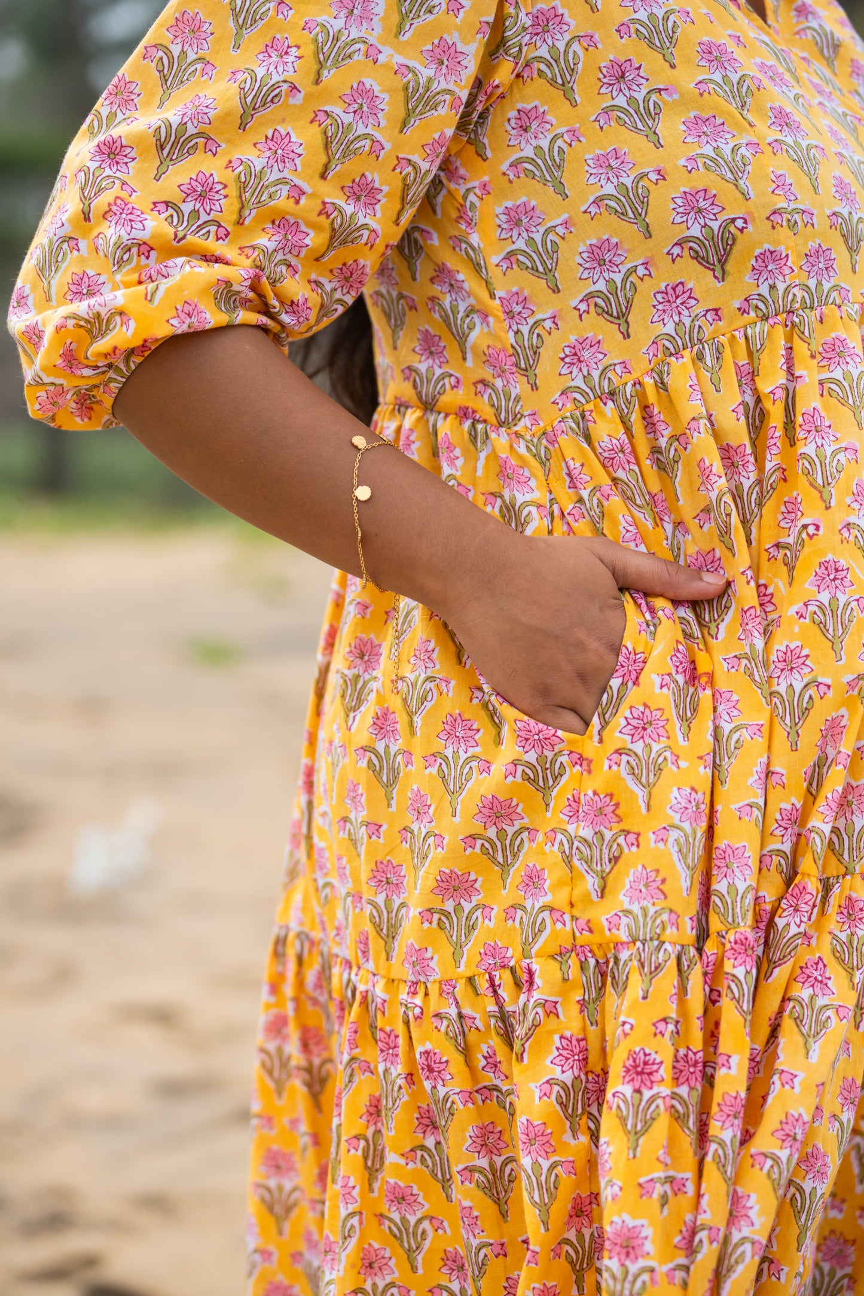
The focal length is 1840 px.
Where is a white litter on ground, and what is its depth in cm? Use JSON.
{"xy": [114, 850], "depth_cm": 234.3}
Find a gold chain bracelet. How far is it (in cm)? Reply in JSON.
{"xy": [367, 580], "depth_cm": 83.2}
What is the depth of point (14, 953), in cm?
210.6
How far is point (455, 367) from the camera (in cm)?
86.3
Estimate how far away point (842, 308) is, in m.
0.843
